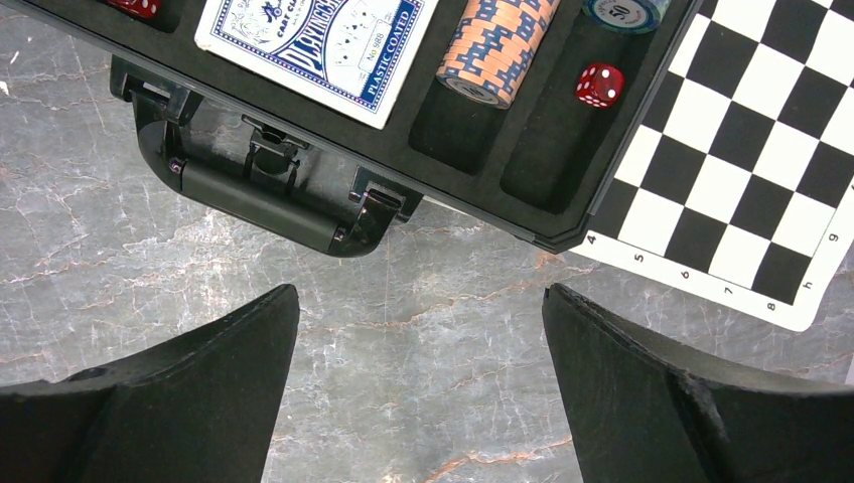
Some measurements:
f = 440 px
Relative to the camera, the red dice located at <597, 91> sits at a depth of 0.227 m.
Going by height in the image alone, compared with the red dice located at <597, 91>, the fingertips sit lower.
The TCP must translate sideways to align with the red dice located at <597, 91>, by 0.092 m right.
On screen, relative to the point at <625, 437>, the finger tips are higher.
